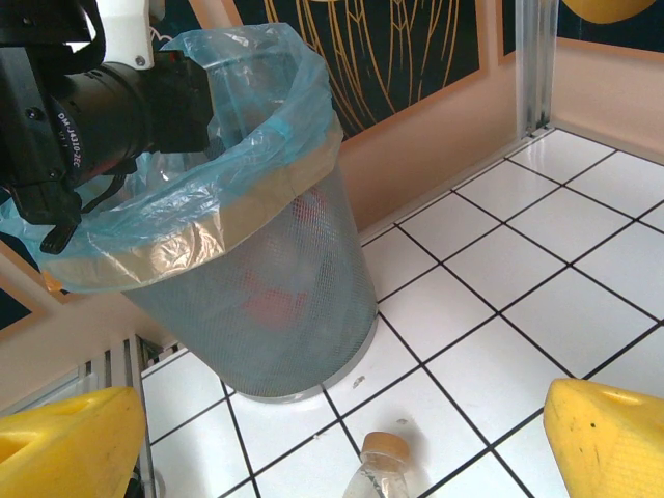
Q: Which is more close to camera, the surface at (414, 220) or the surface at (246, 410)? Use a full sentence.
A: Checking the surface at (414, 220) against the surface at (246, 410), the one with less depth is the surface at (246, 410).
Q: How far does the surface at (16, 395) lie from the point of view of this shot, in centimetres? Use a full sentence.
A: From where the picture was taken, the surface at (16, 395) is about 55.8 centimeters away.
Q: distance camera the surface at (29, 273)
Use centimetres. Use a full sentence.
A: The camera sees the surface at (29, 273) at a depth of 48.5 centimeters.
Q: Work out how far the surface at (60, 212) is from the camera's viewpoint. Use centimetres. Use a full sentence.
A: The range from the camera to the surface at (60, 212) is 19.1 centimeters.
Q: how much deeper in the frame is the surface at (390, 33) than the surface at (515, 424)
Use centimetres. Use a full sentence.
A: The distance from the camera to the surface at (390, 33) minus the distance to the surface at (515, 424) comes out to 16.9 centimeters.
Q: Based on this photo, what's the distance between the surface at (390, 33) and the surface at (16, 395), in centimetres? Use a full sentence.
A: The Euclidean distance from the surface at (390, 33) to the surface at (16, 395) measures 70.0 centimeters.
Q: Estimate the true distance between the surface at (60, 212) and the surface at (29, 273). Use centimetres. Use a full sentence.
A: From the surface at (60, 212) to the surface at (29, 273) it is 37.7 centimeters.
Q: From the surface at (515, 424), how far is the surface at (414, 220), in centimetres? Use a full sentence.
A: The distance from the surface at (515, 424) to the surface at (414, 220) is 30.2 centimeters.
